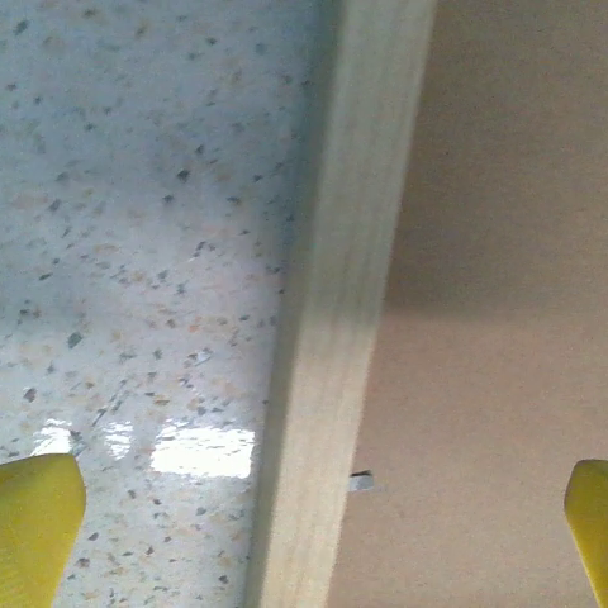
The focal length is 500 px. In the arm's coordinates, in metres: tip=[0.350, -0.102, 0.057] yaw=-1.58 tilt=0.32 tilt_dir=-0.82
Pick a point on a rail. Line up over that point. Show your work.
Rail: at (342, 317)
Going straight down, the gripper lands at: (298, 420)
Offset right in the picture: about 0.011 m
Offset up in the picture: about 0.025 m
Picture right, in the arm's axes = (cos(yaw), sin(yaw)) = (cos(-1.58), sin(-1.58)) = (-0.009, -1.000)
Picture up, in the arm's axes = (-sin(yaw), cos(yaw)) = (1.000, -0.009)
Move = offset right * picture right + offset up * picture up = 0.011 * (-0.009, -1.000) + 0.025 * (1.000, -0.009) = (0.025, -0.011) m
Goal = tip + move = (0.350, -0.102) + (0.025, -0.011) = (0.375, -0.113) m
Length of the move = sqrt(0.025^2 + (-0.011)^2) = 0.027 m
Already lined up (within 0.02 m)? 0.027 >= 0.02, so no
